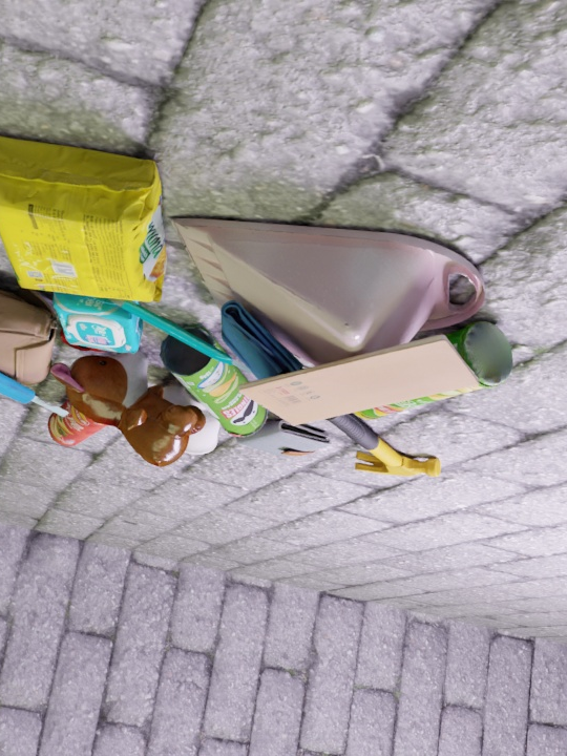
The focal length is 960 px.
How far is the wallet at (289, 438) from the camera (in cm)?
152.2
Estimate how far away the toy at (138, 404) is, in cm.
127.0
